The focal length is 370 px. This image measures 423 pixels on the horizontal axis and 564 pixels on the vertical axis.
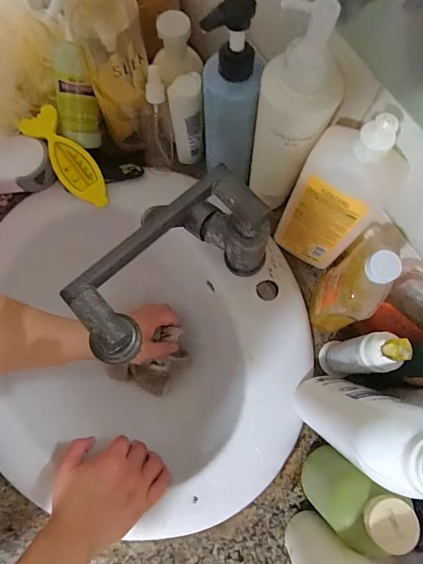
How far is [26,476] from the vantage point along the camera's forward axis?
0.438 meters

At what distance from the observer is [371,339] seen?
0.348 meters

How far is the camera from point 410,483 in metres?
0.250

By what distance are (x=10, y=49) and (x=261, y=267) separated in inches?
17.45

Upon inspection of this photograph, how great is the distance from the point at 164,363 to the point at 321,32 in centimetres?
46.9

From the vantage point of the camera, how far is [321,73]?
1.022 feet

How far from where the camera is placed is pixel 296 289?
0.479 metres

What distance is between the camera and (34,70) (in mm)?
495

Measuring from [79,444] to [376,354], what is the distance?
1.150 ft

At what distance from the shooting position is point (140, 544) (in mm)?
424

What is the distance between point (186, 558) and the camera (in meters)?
0.419

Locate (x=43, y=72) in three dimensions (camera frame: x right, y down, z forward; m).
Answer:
(-0.226, -0.282, 0.496)

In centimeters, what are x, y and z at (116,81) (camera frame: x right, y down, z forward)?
(-11.4, -23.9, 44.1)

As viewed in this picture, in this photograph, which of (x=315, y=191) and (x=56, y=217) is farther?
(x=56, y=217)

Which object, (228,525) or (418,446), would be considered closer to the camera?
(418,446)

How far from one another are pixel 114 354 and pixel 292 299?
24.2 cm

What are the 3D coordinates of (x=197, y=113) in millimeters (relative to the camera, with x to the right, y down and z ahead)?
(-17, -203, 446)

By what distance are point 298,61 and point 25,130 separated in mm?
369

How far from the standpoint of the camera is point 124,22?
0.383m

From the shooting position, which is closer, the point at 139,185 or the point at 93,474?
the point at 93,474

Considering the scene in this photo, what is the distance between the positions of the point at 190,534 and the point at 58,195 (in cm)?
46.2

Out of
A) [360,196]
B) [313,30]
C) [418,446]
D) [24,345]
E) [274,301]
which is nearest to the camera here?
[418,446]

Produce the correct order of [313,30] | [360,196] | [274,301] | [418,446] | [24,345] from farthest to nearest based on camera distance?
[274,301]
[24,345]
[360,196]
[313,30]
[418,446]
